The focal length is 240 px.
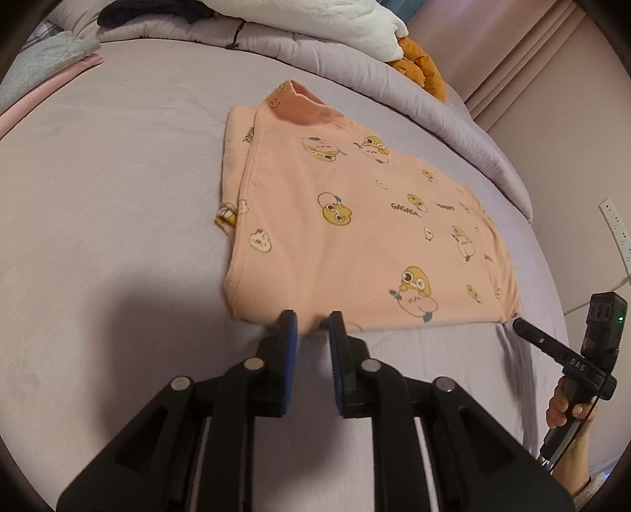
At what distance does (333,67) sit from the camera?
1.064ft

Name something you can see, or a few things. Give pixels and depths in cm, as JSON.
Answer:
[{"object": "bed", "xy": [118, 197], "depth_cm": 10.4}]

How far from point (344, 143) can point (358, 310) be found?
6.20 inches

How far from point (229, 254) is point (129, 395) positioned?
0.088m

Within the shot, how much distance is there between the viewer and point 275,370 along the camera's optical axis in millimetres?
73

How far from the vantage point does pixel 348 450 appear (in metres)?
0.091

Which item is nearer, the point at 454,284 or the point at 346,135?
the point at 454,284

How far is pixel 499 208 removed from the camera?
1.416 feet

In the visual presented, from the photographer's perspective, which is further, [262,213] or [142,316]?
[262,213]

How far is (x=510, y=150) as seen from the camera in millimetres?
948

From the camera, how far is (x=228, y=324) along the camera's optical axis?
10.4 cm

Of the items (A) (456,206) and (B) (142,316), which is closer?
(B) (142,316)

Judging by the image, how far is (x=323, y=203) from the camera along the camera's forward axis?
148mm

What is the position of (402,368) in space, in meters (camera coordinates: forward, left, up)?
(0.128, -0.053, -0.066)

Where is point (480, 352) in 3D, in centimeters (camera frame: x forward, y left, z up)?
(16.8, -14.9, -8.5)

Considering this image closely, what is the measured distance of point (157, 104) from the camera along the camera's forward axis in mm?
151

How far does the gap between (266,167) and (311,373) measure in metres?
0.121

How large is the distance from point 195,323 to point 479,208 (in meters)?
0.371
